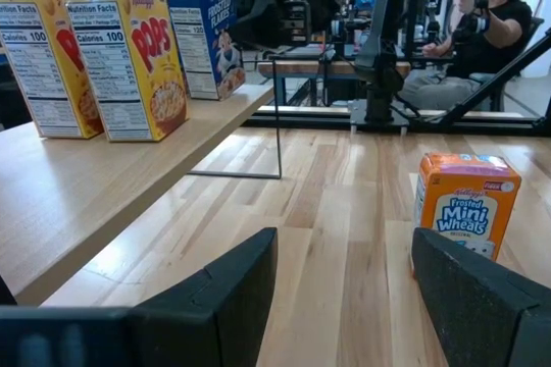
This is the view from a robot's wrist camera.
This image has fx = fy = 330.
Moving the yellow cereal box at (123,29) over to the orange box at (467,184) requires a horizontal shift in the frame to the right.
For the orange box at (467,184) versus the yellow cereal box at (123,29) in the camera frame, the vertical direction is down.
